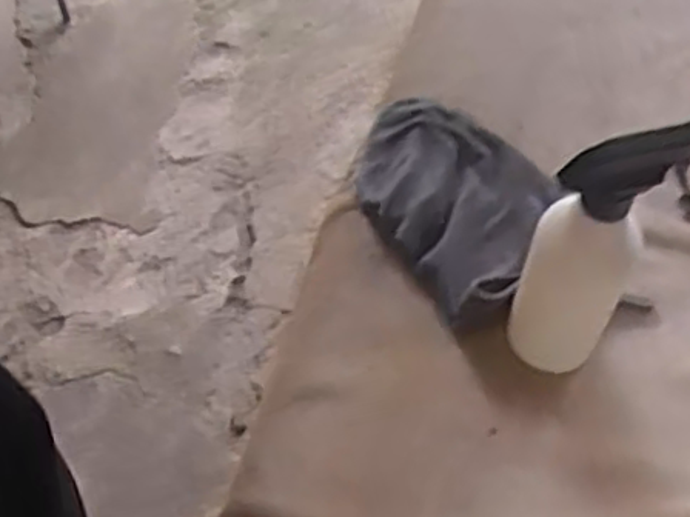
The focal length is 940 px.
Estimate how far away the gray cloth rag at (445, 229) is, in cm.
78.3
